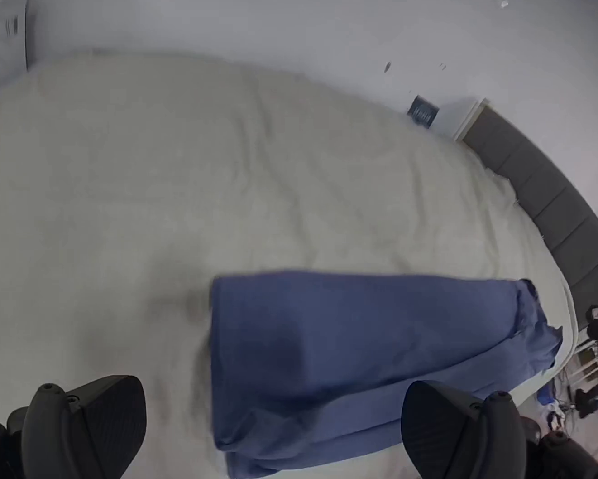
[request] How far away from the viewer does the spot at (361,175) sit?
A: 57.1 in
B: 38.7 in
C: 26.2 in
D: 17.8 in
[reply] D
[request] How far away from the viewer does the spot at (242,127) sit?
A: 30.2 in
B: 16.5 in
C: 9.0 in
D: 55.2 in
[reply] B
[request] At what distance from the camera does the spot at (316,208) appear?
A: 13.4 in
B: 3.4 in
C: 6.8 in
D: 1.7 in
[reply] A
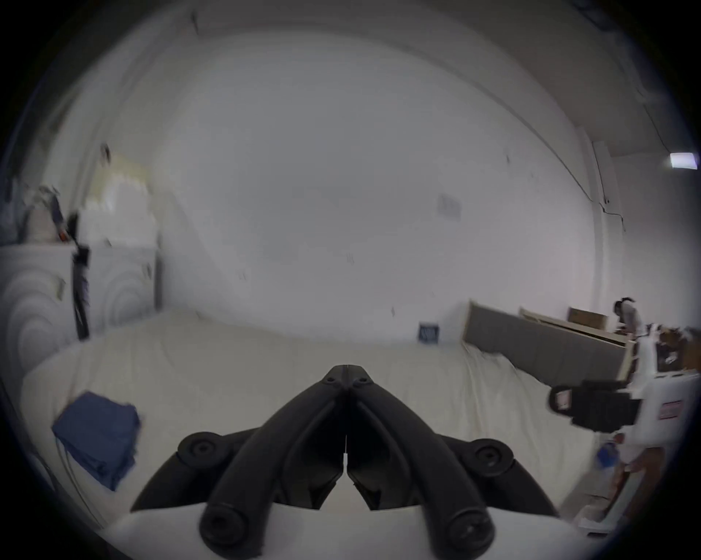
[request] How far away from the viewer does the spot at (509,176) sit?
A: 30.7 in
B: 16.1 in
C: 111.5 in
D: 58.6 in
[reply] D
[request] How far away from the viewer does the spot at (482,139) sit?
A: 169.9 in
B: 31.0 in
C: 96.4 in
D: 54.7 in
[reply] D
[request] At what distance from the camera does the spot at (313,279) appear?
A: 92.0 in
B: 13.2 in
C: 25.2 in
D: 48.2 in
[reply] D
